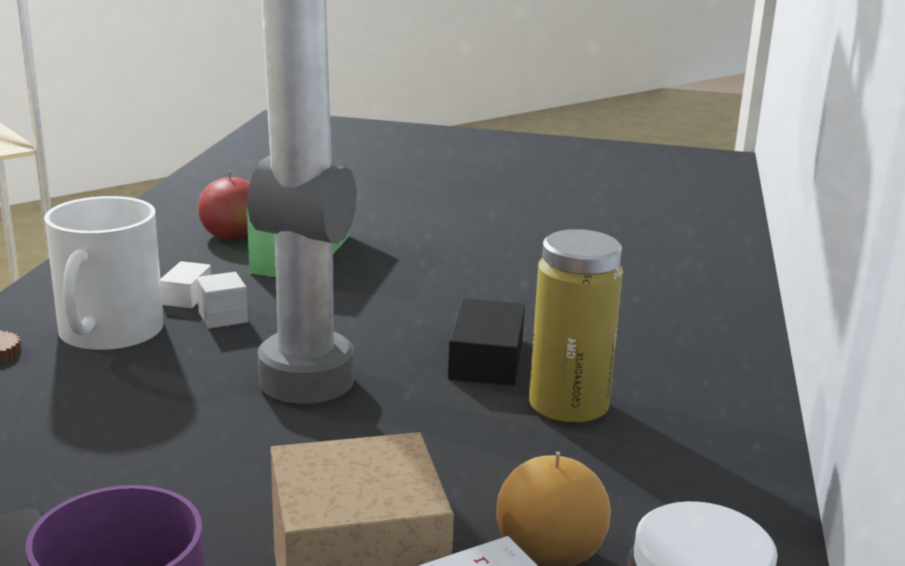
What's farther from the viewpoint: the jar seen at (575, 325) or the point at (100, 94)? The point at (100, 94)
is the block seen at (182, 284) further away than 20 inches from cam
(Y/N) Y
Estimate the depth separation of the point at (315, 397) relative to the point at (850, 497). Approx. 8.0 inches
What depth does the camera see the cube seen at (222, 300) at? Approx. 38.9 inches
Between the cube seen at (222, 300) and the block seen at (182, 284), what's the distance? Approx. 2.3 inches
